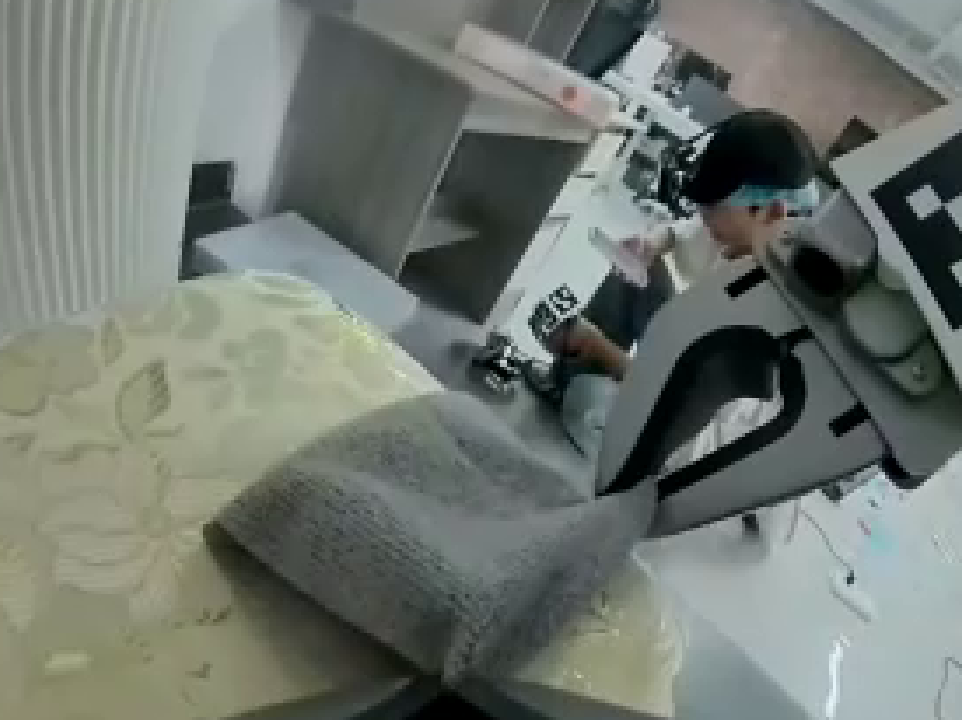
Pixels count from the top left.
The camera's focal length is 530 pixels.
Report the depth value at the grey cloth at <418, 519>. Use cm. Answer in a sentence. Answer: The camera sees the grey cloth at <418, 519> at a depth of 13.9 centimeters.
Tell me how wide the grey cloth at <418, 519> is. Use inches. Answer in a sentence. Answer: Side to side, the width of the grey cloth at <418, 519> is about 3.6 inches.
